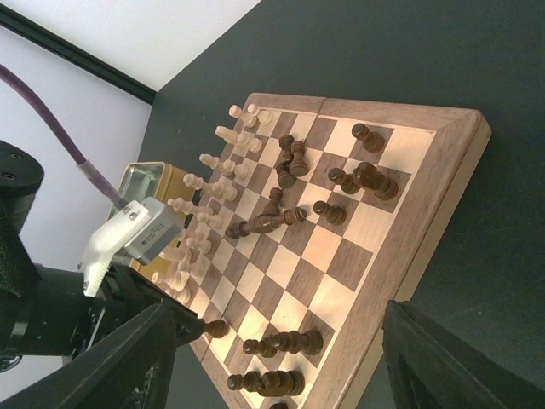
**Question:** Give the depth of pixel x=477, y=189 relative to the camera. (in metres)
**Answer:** 0.219 m

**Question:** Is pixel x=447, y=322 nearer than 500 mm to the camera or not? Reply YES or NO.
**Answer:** YES

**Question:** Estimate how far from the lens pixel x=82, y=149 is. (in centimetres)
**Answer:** 75.3 cm

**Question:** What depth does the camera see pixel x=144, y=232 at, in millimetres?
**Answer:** 230 mm

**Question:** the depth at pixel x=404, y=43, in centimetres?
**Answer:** 30.2 cm

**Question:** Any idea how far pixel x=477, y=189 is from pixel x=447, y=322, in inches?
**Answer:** 3.5 in

